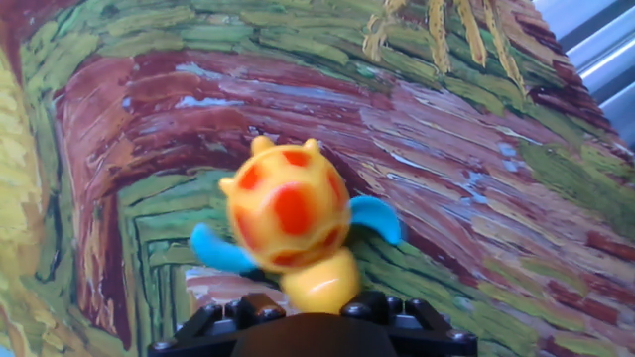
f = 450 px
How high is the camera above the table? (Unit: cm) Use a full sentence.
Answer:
The camera is 28.2 cm above the table.
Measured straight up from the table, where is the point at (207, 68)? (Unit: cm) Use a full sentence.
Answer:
The point at (207, 68) is 0.0 cm above the table.
